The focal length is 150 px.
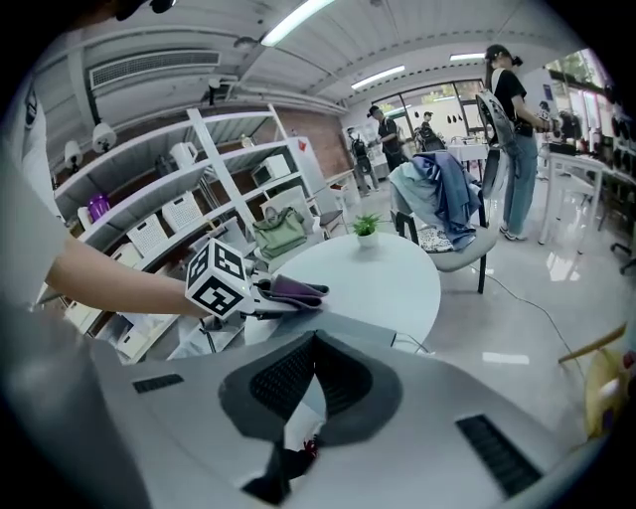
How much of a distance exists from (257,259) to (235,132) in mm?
1627

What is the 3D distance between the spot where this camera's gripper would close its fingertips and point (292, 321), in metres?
0.208

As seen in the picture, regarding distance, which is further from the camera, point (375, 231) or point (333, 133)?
point (333, 133)

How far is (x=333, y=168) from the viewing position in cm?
345.9

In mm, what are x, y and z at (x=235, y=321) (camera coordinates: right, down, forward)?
(-126, 98, 201)

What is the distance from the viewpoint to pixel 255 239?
52.06 inches

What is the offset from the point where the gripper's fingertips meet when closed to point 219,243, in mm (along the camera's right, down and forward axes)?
(-136, -74, 88)

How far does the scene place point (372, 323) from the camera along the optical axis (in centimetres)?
22.9

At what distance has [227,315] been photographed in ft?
0.606

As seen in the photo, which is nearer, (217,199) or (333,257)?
(333,257)

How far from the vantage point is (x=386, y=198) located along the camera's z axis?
285.8 centimetres

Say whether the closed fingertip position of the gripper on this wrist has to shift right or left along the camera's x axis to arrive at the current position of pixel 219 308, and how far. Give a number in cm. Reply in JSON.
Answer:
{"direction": "left", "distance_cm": 12.6}

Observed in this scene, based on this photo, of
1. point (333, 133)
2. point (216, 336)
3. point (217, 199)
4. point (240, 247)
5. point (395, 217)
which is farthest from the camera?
point (333, 133)

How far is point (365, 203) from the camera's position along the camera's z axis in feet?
10.048

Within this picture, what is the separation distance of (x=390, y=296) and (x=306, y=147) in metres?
2.332

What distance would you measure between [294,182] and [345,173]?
152.2 cm

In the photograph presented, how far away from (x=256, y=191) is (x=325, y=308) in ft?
4.740

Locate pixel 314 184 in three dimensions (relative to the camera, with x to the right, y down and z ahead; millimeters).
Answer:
(-48, -1056, 2040)

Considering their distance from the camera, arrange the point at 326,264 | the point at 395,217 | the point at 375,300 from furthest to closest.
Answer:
the point at 395,217
the point at 326,264
the point at 375,300

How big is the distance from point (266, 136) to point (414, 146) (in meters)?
4.348

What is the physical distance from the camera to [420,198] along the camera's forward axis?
726 millimetres

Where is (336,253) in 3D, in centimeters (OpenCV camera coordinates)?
(5.9, -1.4, 47.5)

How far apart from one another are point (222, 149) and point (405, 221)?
7.240 feet

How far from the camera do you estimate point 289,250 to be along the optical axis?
1260mm

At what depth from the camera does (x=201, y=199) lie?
4.554 feet

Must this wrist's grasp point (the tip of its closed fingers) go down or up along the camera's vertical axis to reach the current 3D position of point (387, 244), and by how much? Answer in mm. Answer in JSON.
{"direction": "up", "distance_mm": 91}

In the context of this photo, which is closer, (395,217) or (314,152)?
(395,217)
